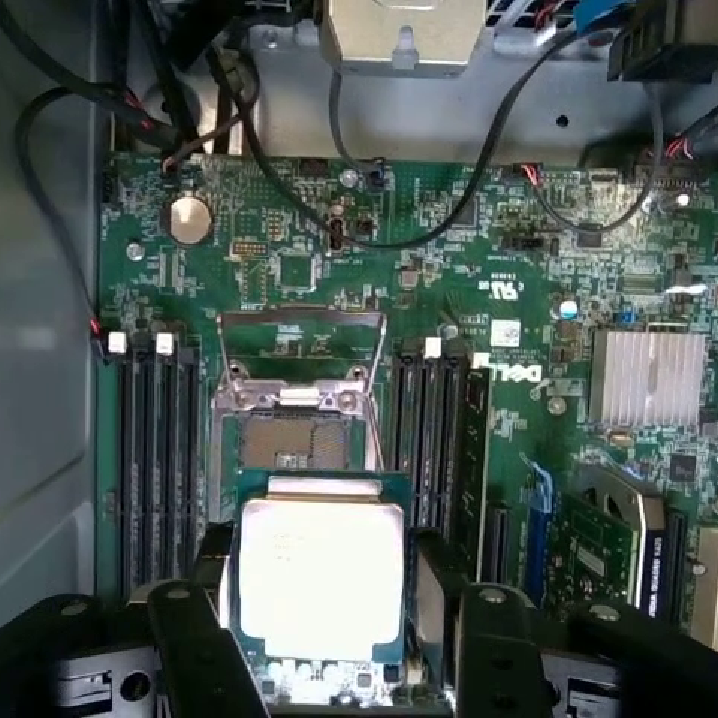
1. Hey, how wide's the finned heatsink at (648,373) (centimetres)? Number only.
4.7
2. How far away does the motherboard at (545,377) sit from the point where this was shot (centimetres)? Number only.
26.9
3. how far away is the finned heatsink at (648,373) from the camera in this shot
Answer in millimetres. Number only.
257
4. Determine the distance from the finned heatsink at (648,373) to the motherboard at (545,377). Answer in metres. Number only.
0.042
